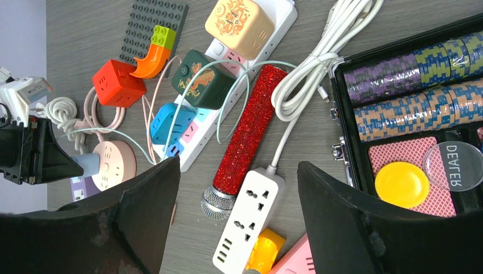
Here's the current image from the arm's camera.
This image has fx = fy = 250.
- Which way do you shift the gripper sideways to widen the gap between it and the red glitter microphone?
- Right
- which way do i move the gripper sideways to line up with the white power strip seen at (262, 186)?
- Right
